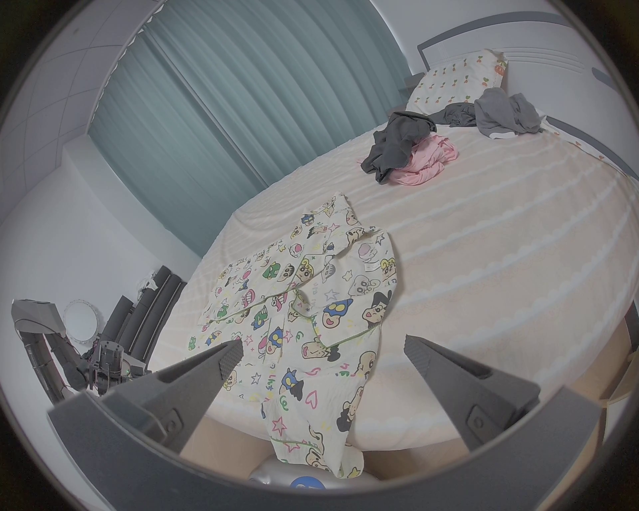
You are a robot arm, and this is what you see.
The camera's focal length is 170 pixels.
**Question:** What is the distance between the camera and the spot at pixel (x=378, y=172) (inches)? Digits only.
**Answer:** 18.2

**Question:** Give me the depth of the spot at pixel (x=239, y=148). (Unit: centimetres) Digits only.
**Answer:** 136.8

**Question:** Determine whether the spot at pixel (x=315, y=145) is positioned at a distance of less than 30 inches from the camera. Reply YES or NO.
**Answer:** NO.

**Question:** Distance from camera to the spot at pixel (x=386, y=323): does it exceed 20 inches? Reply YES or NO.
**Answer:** NO.

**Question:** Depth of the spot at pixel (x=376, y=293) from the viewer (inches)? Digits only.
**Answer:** 8.8

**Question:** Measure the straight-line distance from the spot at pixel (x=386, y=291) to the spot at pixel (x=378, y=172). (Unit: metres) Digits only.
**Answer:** 0.391

